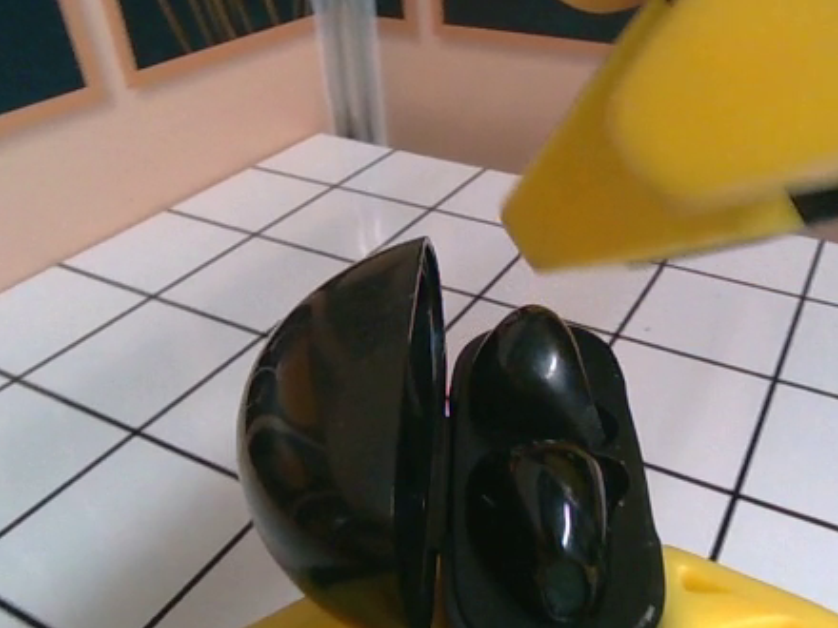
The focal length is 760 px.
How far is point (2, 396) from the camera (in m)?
0.426
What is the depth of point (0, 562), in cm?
33.3
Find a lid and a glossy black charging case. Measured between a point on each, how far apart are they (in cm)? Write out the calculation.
Lid: pixel (339, 425), depth: about 6.1 cm
Glossy black charging case: pixel (509, 484), depth: about 6.5 cm
Gap across the image: about 1.5 cm
Depth gap = 6.5 - 6.1 = 0.4 cm
Straight-line distance = sqrt(gap across the image^2 + depth gap^2) = sqrt(1.5^2 + 0.4^2) = 1.6 cm
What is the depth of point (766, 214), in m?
0.152
